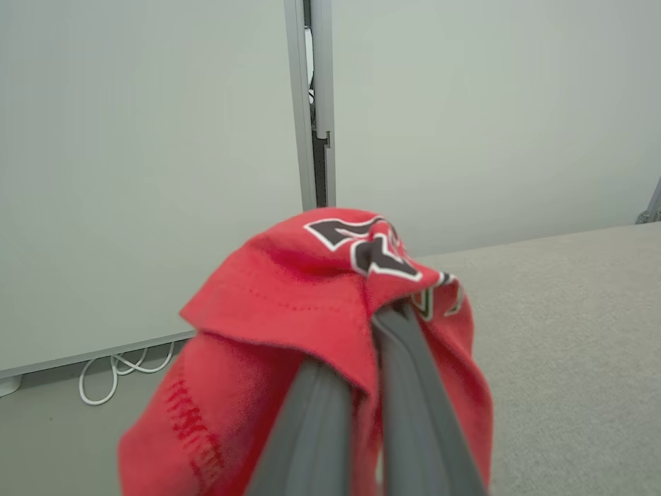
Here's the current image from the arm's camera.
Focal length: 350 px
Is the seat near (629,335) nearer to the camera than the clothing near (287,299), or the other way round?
the clothing
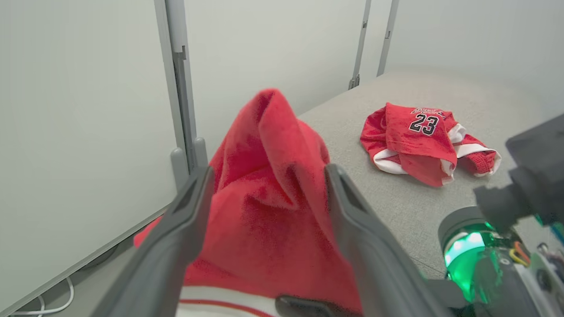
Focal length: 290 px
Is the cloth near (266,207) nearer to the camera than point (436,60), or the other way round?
the cloth near (266,207)
